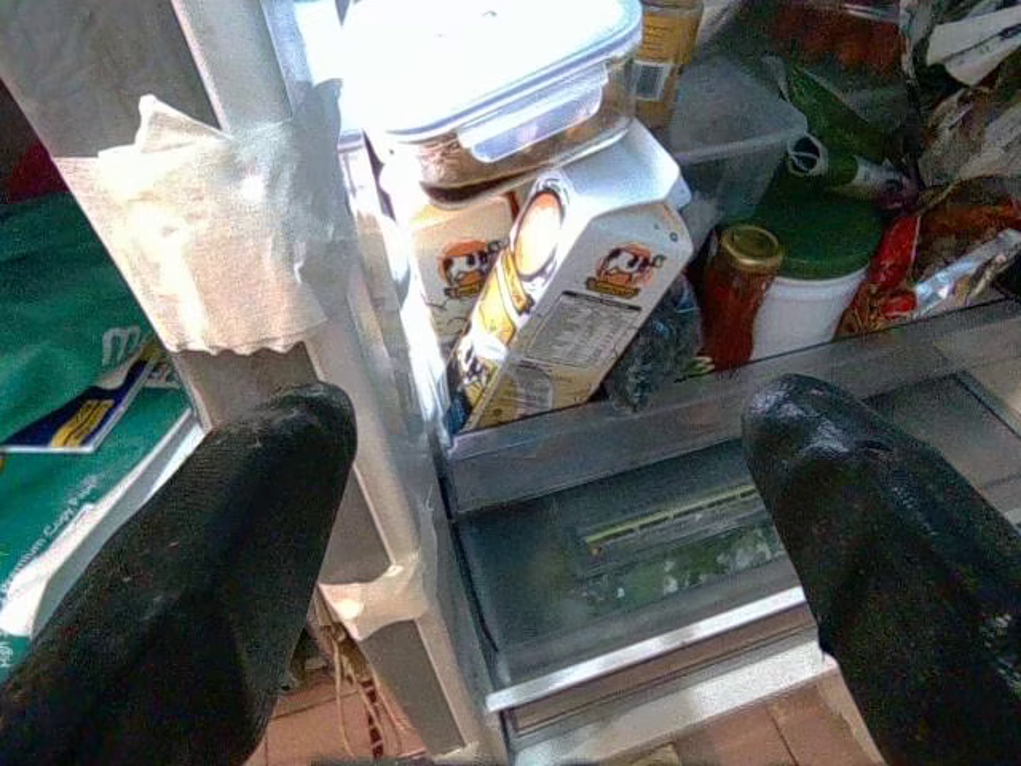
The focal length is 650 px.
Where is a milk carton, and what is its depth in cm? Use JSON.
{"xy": [600, 243], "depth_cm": 31.9}
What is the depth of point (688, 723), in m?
0.637
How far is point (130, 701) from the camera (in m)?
0.054
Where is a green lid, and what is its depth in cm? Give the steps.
Location: (827, 232)
Opposite edges: (755, 215), (871, 255)
Apparent span = sqrt((871 - 755)^2 + (255 - 215)^2) = 123 px
Actual span: about 7.7 cm
Distance from the camera = focal length * actual span / apparent span = 650 * 7.7 / 123 = 40.7 cm
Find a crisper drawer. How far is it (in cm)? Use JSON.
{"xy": [643, 613], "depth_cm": 45.1}
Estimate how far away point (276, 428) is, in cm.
8.0
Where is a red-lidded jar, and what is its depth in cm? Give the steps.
Location: (742, 267)
Opposite edges: (712, 358), (756, 226)
Apparent span = sqrt((756 - 712)^2 + (358 - 226)^2) = 139 px
Actual span: about 8.9 cm
Distance from the camera = focal length * actual span / apparent span = 650 * 8.9 / 139 = 41.6 cm
